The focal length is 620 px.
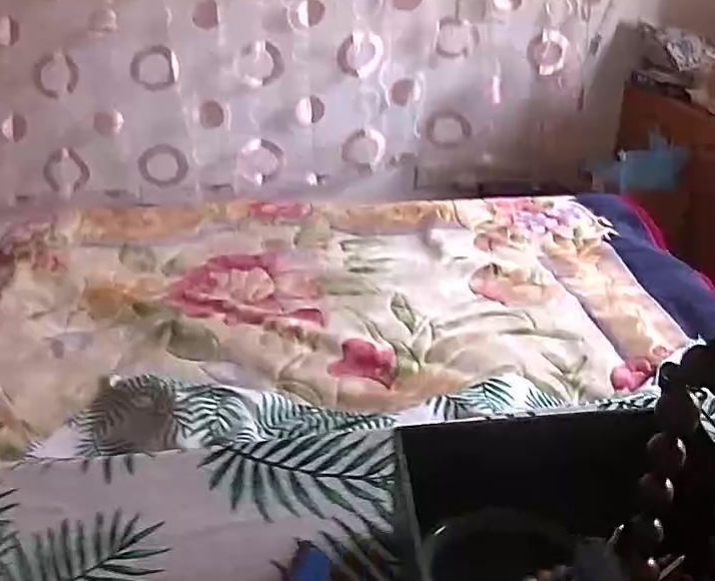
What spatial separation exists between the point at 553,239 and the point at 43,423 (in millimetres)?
1010

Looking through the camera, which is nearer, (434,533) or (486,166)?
(434,533)

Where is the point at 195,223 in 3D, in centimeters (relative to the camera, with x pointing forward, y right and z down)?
(127.6, -34.3, -14.8)

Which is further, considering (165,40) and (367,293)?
(165,40)

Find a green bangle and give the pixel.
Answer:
(493, 548)

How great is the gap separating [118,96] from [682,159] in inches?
69.73

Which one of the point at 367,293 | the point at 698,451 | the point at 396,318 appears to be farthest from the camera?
the point at 367,293

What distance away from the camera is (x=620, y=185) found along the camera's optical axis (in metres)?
1.70

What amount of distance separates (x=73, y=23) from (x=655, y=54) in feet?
6.31

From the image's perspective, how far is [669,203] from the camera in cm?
172.7

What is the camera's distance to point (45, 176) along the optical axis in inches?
72.83

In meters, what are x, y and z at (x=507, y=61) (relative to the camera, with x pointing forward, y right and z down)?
(1.934, 0.470, -0.784)

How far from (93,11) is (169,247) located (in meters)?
1.02

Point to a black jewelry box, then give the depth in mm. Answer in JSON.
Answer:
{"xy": [555, 431], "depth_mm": 226}

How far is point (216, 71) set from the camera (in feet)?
5.98

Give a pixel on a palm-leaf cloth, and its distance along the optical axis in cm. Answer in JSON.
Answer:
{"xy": [53, 541], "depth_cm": 24.1}

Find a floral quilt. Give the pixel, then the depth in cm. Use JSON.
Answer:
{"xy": [272, 301], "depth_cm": 100.6}

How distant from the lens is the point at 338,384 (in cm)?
79.8

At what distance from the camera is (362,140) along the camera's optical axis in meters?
2.02

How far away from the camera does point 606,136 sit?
211.1 centimetres

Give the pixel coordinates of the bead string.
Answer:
(702, 500)

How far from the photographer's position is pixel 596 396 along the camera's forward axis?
0.77 meters
